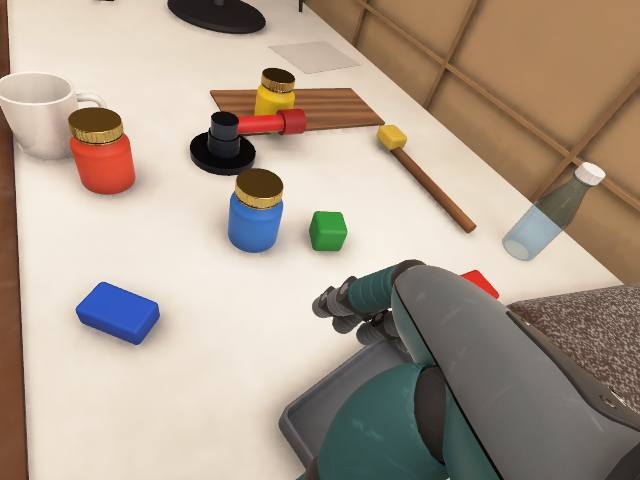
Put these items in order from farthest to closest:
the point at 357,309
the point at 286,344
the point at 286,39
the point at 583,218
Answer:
the point at 286,39, the point at 583,218, the point at 286,344, the point at 357,309

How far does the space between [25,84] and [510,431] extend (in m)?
0.69

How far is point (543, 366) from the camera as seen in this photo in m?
0.08

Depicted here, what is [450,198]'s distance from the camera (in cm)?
71.0

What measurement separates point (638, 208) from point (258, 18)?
1.04 m

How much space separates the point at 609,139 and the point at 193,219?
767mm

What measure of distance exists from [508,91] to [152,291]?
850 mm

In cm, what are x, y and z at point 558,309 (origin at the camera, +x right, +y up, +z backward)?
(31.0, -9.0, -47.3)

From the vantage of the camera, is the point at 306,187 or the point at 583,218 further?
the point at 583,218

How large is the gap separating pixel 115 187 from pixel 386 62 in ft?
3.08

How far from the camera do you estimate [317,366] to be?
1.371ft

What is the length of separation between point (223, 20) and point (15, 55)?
49.8cm

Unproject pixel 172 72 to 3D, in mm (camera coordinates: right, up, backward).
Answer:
(-318, 361, -783)

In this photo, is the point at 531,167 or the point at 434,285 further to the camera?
the point at 531,167

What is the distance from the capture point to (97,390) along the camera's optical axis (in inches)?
13.77

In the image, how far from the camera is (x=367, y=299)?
161 millimetres

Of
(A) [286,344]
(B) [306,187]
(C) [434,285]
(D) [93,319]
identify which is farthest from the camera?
(B) [306,187]

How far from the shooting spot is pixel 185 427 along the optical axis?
0.35m

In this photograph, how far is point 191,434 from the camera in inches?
13.53

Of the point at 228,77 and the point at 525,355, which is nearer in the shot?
the point at 525,355

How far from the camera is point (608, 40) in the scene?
0.66m

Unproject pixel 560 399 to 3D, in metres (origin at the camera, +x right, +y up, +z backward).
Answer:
(0.048, -0.032, -0.072)

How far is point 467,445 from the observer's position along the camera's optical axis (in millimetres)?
74
